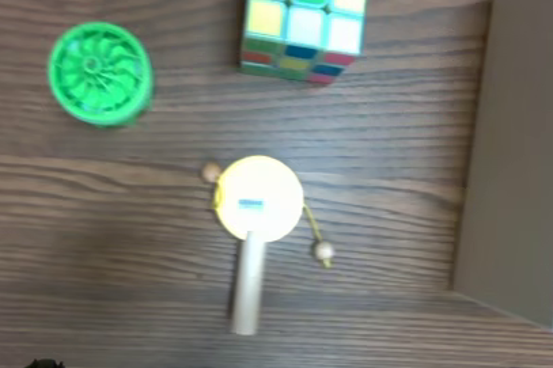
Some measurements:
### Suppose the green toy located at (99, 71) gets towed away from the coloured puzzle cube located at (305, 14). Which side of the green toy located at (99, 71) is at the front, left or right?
Left

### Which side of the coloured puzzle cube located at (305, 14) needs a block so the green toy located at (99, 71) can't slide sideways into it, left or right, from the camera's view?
Left

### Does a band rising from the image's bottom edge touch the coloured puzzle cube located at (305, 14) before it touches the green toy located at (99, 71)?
No

